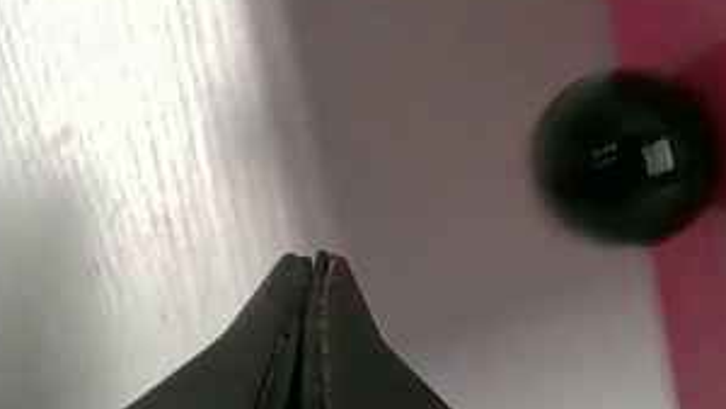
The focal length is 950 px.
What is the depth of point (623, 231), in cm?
15.1
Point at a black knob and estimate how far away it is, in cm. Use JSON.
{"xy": [627, 170], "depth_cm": 14.9}
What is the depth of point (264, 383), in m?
0.095
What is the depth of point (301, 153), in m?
0.254
